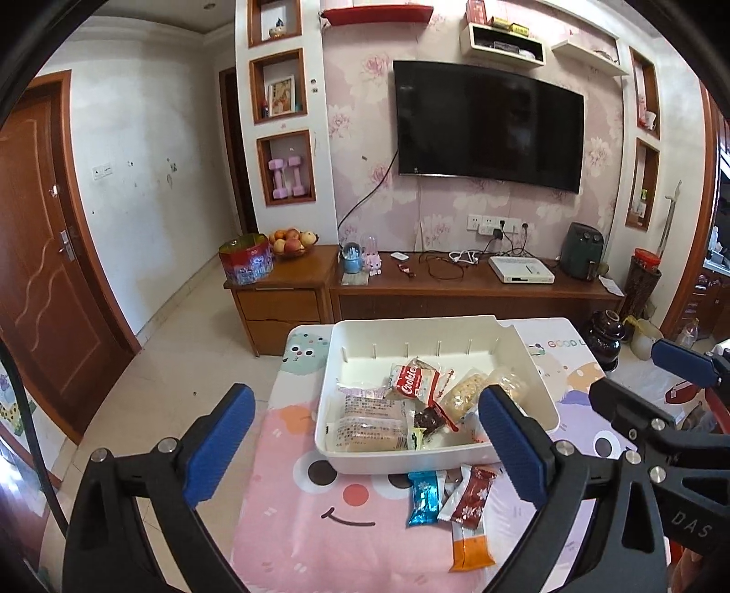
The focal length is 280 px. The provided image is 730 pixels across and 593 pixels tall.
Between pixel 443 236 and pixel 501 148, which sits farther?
pixel 443 236

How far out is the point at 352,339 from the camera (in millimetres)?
481

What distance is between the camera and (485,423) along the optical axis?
0.321 feet

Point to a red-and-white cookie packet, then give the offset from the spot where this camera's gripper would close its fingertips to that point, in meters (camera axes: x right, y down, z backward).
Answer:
[413, 379], offset (0.076, 0.070, -0.275)

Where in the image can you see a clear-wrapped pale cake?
[372, 422]

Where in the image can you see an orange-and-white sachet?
(470, 550)

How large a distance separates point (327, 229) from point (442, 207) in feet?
2.03

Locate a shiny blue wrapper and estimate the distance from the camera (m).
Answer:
(423,497), 0.273 m

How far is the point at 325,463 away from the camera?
34.3cm

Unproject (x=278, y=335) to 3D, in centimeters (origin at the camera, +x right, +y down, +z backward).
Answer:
(-40.5, 12.5, -131.7)

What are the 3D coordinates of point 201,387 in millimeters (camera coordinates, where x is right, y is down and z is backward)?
(-839, 409, -1250)

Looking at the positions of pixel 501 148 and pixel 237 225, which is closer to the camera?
pixel 501 148

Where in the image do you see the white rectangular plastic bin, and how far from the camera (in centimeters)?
[347,461], 28.8 centimeters

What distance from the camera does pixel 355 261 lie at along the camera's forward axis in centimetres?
134.2

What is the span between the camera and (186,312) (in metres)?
1.83

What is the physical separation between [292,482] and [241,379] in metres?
1.11

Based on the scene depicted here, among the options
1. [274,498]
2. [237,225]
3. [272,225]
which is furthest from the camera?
[237,225]

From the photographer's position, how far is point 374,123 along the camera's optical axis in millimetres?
1158

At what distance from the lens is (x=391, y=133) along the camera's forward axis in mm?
1179

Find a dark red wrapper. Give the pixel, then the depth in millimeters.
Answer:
(473,500), 251 millimeters

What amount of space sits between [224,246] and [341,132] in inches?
31.17

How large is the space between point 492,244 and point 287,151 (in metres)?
1.23

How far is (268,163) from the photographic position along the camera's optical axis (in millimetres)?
1232
